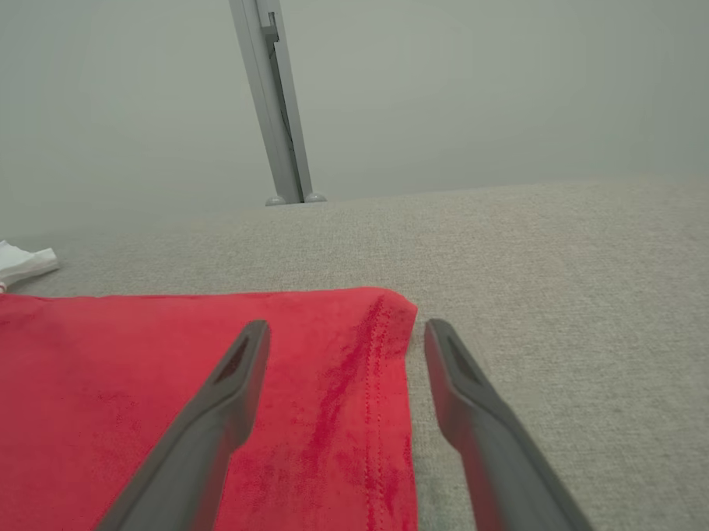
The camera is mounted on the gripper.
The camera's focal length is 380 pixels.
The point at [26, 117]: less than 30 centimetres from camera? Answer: nope
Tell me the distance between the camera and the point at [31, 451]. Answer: roughly 14.3 centimetres
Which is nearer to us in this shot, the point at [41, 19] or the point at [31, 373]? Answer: the point at [31, 373]
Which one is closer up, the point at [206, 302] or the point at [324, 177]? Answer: the point at [206, 302]
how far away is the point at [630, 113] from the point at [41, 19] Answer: roughly 87.7 centimetres
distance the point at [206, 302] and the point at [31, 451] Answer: roughly 9.8 centimetres
